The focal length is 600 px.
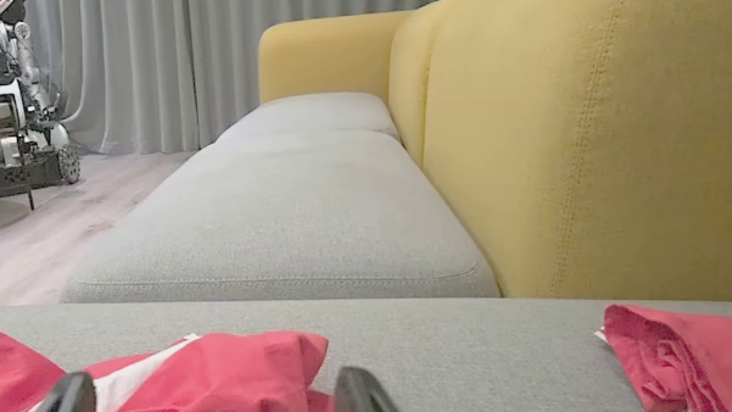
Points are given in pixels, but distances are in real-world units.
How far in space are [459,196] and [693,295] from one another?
0.48 m

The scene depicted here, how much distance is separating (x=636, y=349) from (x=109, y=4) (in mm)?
4132

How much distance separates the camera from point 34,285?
1.63m

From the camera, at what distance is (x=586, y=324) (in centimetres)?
50.0

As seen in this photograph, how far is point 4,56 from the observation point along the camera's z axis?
9.240 feet

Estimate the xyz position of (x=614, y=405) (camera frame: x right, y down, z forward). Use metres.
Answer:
(0.146, 0.119, 0.385)

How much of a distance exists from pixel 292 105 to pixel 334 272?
187.1 cm

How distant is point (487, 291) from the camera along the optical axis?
2.550ft

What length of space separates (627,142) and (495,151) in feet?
0.87

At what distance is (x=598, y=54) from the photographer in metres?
0.67

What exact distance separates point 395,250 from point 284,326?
323mm

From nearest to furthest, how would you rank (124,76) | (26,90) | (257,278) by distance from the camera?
1. (257,278)
2. (26,90)
3. (124,76)

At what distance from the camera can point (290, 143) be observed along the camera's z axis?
1459mm

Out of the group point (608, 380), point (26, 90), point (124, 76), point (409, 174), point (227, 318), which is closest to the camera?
point (608, 380)

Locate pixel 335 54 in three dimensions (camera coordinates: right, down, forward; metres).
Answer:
(-0.159, -0.696, 3.069)

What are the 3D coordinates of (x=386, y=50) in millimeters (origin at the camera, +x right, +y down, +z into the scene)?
(70, -686, 3033)

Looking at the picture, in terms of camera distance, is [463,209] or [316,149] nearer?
[463,209]

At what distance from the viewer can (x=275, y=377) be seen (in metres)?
0.25

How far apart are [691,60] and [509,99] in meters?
0.24

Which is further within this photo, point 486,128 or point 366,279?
point 486,128

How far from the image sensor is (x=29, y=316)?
511mm

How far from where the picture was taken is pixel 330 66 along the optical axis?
3.08m

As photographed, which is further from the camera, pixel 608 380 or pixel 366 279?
pixel 366 279
